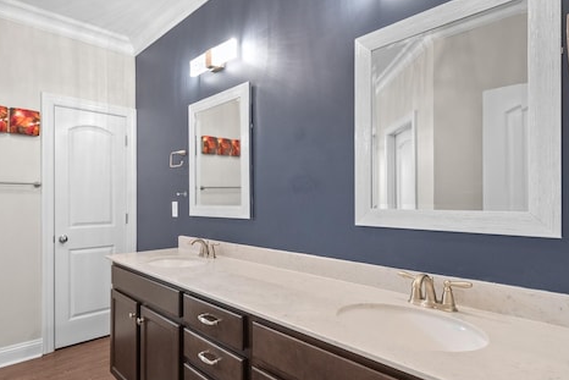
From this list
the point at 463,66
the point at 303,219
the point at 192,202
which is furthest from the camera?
the point at 192,202

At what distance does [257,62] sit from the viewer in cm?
201

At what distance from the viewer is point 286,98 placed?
1844mm

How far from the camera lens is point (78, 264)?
280 centimetres

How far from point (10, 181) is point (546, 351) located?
317cm

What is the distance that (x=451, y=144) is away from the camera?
4.29 feet

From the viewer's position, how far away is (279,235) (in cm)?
187

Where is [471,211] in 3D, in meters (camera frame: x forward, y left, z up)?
(1.24, -0.62, -0.08)

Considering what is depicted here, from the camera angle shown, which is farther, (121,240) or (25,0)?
(121,240)

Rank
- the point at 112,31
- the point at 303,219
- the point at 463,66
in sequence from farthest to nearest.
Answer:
the point at 112,31
the point at 303,219
the point at 463,66

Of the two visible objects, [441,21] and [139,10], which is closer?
[441,21]

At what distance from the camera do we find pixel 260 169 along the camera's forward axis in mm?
1981

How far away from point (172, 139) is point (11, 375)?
2065mm

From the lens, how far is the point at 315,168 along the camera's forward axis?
1.70m

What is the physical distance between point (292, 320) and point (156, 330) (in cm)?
92

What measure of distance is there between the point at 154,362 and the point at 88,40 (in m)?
2.74

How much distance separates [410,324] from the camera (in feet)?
3.88

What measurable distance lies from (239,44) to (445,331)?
1842 millimetres

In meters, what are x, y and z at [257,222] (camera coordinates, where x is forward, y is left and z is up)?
(1.99, 0.17, -0.19)

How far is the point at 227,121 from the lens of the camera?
2183 millimetres

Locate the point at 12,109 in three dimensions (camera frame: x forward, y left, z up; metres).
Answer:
(2.49, 2.11, 0.62)

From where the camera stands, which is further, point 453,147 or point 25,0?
point 25,0

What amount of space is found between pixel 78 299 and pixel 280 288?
2.28 meters
